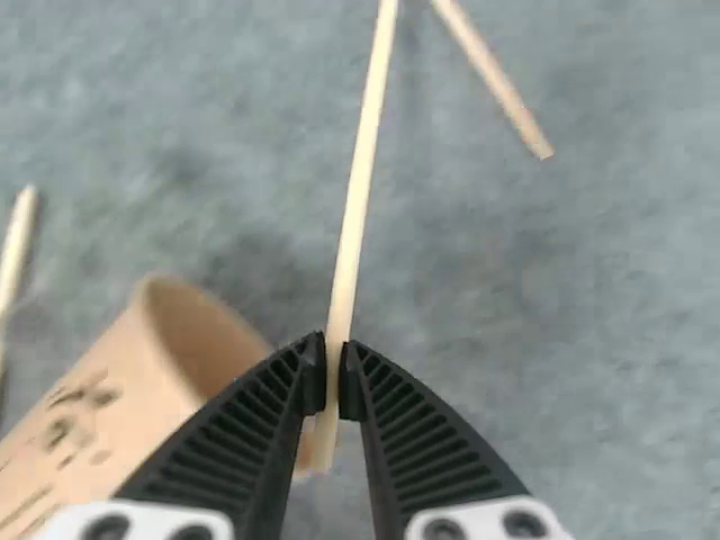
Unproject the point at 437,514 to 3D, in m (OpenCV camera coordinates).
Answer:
(0.012, 0.036, 0.074)

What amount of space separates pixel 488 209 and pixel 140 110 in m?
0.136

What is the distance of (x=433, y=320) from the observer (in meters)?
0.202

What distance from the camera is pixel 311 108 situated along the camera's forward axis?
191 mm

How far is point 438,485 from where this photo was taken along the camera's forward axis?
0.275 feet

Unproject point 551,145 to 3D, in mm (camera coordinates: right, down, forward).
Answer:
(80, -48, 209)

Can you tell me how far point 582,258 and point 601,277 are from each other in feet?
0.039

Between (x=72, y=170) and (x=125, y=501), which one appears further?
(x=72, y=170)

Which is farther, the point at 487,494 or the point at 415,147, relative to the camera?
the point at 415,147

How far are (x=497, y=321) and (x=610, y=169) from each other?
7.9 centimetres

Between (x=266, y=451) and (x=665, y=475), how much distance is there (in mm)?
213

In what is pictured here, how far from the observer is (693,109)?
221mm

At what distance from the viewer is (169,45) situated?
18.3cm

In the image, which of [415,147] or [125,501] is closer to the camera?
[125,501]

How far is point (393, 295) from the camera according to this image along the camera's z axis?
199 mm

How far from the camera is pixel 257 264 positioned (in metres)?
0.188

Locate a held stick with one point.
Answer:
(360,181)

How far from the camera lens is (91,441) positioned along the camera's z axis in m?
0.127
